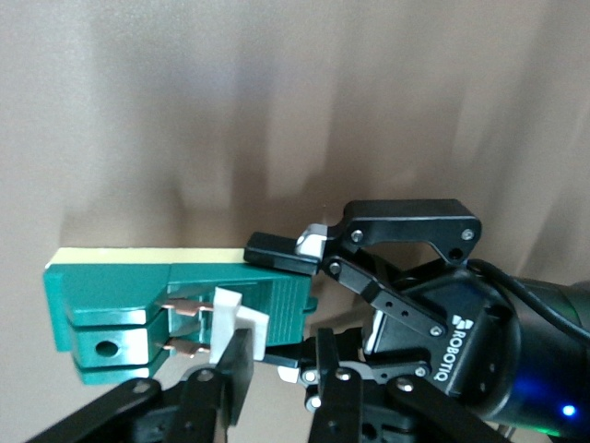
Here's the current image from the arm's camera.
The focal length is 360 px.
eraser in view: 0.
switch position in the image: column 120, row 295
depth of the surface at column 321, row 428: 9 cm.
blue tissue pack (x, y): Not in frame.
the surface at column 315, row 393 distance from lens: 20 cm.
